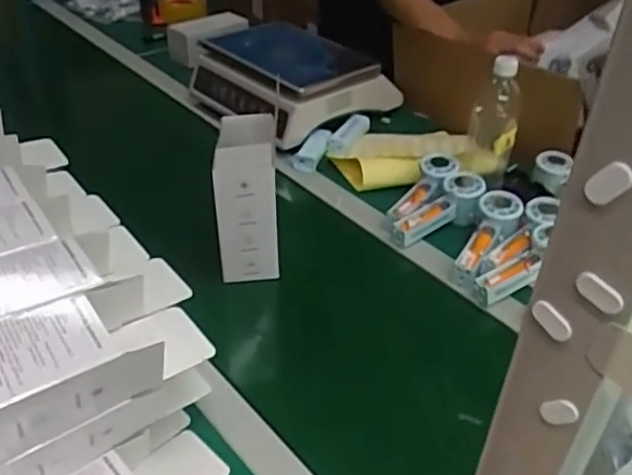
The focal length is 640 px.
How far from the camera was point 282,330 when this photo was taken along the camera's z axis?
3.229 ft

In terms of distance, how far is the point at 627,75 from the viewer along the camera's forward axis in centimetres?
19.6

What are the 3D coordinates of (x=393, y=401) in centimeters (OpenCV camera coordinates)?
(11.1, 23.4, 92.0)

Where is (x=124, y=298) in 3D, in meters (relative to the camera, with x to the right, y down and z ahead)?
(-0.156, 0.050, 0.523)

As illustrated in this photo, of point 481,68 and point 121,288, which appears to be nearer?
point 121,288

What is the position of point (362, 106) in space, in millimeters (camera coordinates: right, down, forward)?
(84, -234, 1148)

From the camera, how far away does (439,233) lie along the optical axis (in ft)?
2.99

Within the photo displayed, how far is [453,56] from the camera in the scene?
1136 millimetres

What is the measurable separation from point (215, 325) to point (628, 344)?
0.83m

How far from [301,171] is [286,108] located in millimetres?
103

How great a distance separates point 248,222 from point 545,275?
548mm

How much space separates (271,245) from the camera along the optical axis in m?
0.79

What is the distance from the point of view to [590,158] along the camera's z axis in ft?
0.71

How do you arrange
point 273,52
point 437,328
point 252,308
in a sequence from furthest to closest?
point 273,52
point 252,308
point 437,328

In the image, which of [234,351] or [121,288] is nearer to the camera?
[121,288]

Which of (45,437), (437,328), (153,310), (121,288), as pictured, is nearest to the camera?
(45,437)

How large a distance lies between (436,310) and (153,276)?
17.26 inches

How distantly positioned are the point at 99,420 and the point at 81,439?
20 mm

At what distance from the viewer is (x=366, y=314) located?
948mm

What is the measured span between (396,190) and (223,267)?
0.32 metres

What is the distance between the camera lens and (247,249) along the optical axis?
2.605ft

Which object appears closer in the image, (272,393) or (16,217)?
(16,217)

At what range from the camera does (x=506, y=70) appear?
0.87 metres
